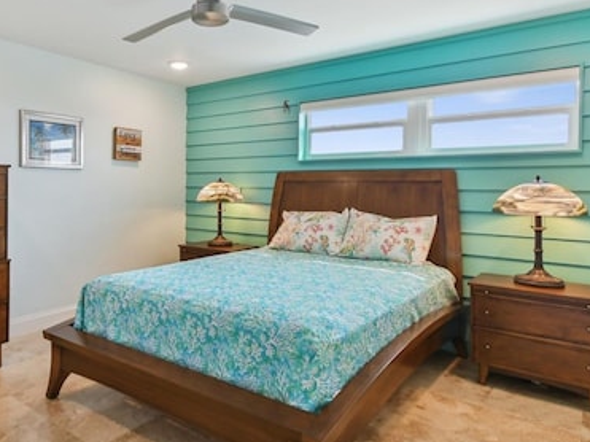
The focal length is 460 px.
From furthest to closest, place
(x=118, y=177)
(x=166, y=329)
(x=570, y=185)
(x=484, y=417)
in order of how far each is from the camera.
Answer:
1. (x=118, y=177)
2. (x=570, y=185)
3. (x=484, y=417)
4. (x=166, y=329)

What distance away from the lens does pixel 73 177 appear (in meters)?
4.13

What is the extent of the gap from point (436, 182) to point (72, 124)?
10.7ft

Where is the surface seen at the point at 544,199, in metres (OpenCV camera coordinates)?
(1.52, -0.15, 3.23)

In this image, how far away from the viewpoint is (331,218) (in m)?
4.19

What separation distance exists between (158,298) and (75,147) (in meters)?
2.41

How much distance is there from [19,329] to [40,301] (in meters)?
0.29

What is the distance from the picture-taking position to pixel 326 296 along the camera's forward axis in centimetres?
260

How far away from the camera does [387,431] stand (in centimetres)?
269

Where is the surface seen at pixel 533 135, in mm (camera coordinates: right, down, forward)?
(1685, -636, 3688)

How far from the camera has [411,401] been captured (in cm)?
311

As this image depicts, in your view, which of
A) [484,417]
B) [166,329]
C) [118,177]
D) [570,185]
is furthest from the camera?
[118,177]

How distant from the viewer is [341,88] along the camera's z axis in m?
4.44

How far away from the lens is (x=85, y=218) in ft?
14.0

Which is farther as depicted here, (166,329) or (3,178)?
(3,178)

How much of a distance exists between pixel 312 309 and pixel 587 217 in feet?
7.42

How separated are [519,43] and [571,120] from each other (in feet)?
2.17

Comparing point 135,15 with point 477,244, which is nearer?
point 135,15

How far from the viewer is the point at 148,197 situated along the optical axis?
5018 mm

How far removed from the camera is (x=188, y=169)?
5514 mm

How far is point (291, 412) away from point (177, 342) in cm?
71

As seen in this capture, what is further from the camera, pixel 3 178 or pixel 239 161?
pixel 239 161

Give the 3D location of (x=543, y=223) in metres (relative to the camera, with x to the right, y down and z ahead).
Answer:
(1.65, 0.00, 3.55)
